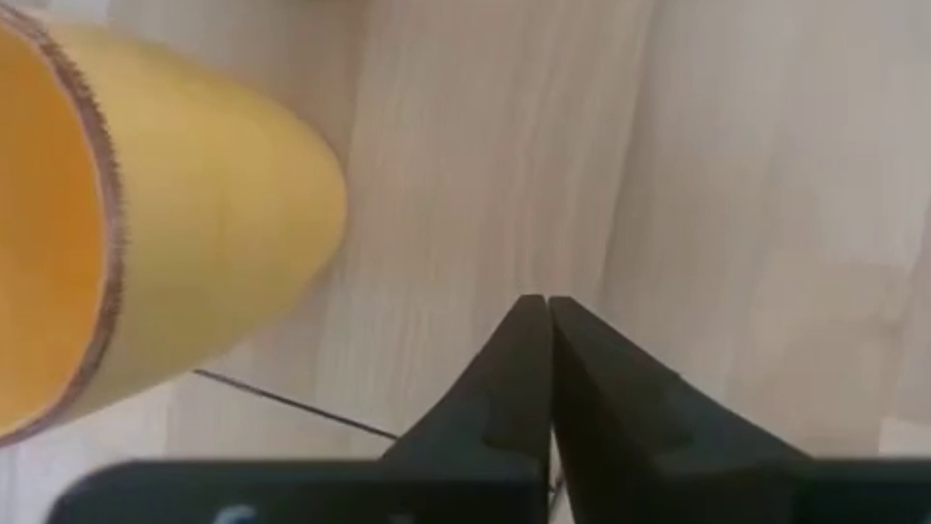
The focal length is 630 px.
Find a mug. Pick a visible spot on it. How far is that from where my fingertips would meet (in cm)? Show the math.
Where the fingertips would meet: at (539, 333), depth ≈ 10.9 cm
Mug: at (159, 178), depth ≈ 11.6 cm
Forward = object depth - fingertip depth = 11.6 - 10.9 = 0.7 cm
Right of the fingertips ≈ -7.0 cm
Down from the fingertips ≈ -2.8 cm
Straight-line distance = √(forward² + right² + down²) = √(0.7² + (-7.0)² + (-2.8)²) = 7.6 cm
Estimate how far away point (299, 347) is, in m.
0.22
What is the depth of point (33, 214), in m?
0.16
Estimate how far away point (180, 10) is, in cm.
22.4
